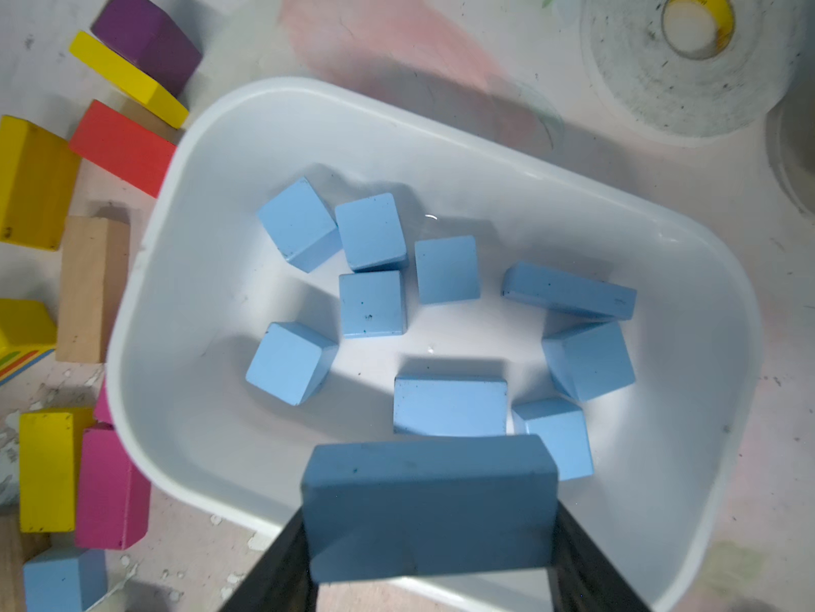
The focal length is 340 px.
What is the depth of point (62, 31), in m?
0.205
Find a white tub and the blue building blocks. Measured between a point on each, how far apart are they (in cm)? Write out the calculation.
White tub: at (697, 434), depth ≈ 14.8 cm
Blue building blocks: at (373, 302), depth ≈ 16.8 cm
Offset in the image plane ≈ 15.1 cm
Depth offset = 16.8 − 14.8 = 2.0 cm
Straight-line distance = √(offset in the image plane² + depth offset²) = √(15.1² + 2.0²) = 15.2 cm
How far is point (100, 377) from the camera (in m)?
0.201
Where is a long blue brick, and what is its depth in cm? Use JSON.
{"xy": [429, 506], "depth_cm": 7.7}
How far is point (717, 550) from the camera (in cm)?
19.8
